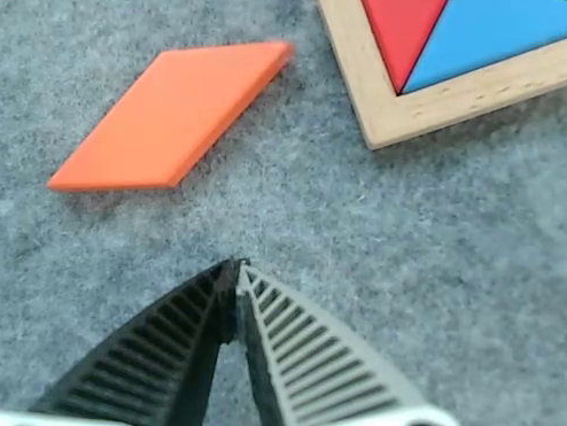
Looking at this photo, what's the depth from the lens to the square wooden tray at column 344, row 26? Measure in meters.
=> 0.126 meters.
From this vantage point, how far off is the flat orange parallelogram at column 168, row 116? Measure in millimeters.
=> 130 millimeters.
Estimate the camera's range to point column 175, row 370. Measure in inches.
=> 3.6 inches.
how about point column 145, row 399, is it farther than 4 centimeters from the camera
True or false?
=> True.
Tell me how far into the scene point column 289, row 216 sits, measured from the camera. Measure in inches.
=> 5.3 inches.
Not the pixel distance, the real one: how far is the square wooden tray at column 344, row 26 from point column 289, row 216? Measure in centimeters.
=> 4.9 centimeters.
